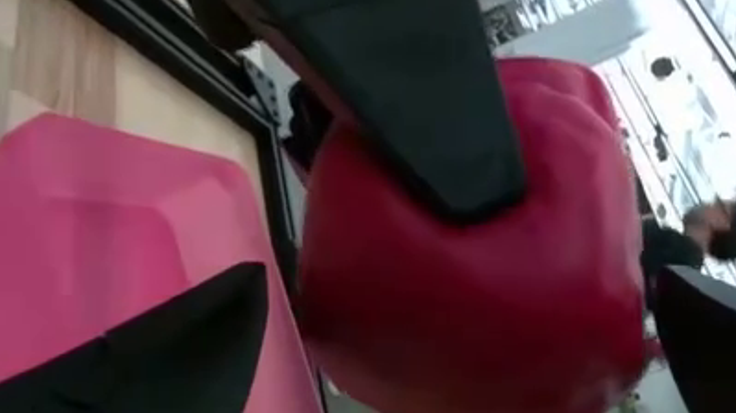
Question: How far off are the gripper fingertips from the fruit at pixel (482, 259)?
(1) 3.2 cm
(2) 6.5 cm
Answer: 1

